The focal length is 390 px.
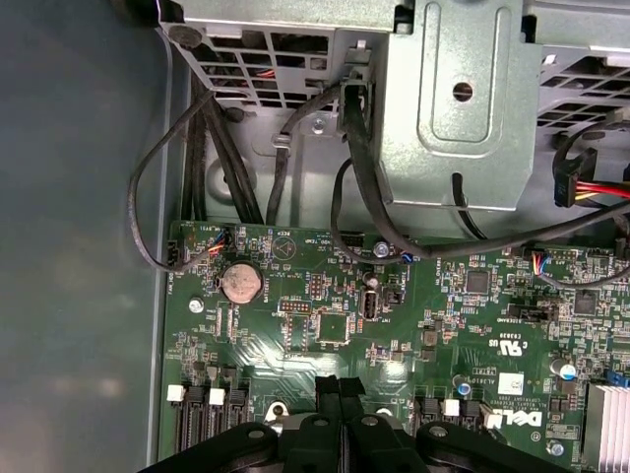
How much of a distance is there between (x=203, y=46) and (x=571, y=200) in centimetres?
16.5

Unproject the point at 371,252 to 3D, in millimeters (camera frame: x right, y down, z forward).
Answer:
(30, 6, 204)

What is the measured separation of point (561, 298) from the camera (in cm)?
20.3

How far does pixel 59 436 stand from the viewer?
12.6 cm

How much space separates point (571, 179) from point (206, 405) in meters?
0.20

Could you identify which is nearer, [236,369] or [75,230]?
[75,230]

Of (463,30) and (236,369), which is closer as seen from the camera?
(463,30)

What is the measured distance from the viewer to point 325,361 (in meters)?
0.20

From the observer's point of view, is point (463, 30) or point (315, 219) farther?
point (315, 219)

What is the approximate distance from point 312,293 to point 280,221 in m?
0.04

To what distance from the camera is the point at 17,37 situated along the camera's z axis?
0.10 m

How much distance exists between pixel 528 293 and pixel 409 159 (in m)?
0.13

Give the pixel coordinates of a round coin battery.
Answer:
[241,282]

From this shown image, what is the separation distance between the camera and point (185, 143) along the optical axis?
0.22 m

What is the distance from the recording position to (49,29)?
110 mm

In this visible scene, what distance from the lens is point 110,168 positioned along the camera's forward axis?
0.485 ft

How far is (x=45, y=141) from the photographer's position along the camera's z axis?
111 mm

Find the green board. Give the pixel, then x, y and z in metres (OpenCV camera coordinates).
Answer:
(325, 286), at (0.005, 0.023, 0.204)

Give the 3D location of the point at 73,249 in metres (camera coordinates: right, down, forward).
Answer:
(-0.080, 0.003, 0.128)
